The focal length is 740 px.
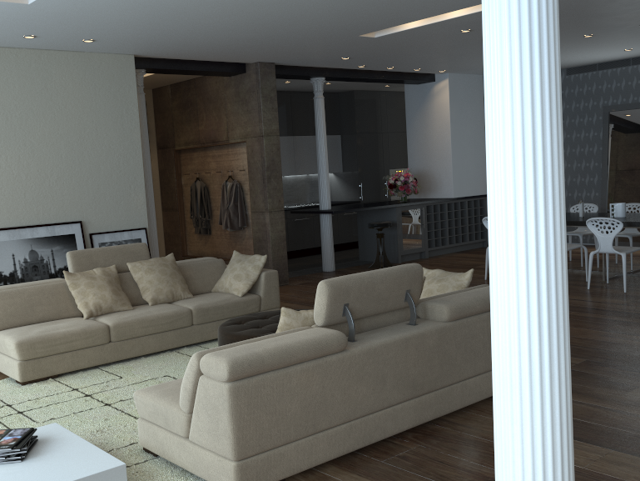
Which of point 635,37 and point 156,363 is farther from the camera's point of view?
point 635,37

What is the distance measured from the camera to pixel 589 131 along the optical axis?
12386 millimetres

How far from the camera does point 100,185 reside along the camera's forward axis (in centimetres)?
834

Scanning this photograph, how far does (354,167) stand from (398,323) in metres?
9.83

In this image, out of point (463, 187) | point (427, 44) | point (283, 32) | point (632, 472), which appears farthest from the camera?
point (463, 187)

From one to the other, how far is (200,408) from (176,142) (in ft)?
27.7

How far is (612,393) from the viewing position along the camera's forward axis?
15.6ft

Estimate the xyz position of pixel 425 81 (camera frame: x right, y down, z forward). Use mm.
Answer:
(1755, -2641, 12301)

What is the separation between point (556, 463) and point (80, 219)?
7335 millimetres

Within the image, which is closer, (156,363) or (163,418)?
(163,418)

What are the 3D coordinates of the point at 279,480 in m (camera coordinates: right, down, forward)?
(-0.20, 1.17, 3.58)

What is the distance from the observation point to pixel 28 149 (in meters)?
7.81

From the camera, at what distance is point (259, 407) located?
137 inches

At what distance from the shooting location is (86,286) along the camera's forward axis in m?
6.45

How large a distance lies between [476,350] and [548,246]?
3061 millimetres

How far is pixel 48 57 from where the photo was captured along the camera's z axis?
792 centimetres

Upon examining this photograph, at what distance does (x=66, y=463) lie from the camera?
11.8ft

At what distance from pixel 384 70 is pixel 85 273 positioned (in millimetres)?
6390

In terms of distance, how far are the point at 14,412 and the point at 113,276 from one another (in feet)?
6.23

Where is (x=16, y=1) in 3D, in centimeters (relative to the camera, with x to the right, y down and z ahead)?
(-241, -190, 585)

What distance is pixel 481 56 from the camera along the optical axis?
10.5 meters

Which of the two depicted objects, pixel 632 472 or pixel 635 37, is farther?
pixel 635 37

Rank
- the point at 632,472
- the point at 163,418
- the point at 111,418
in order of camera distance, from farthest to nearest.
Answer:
the point at 111,418
the point at 163,418
the point at 632,472
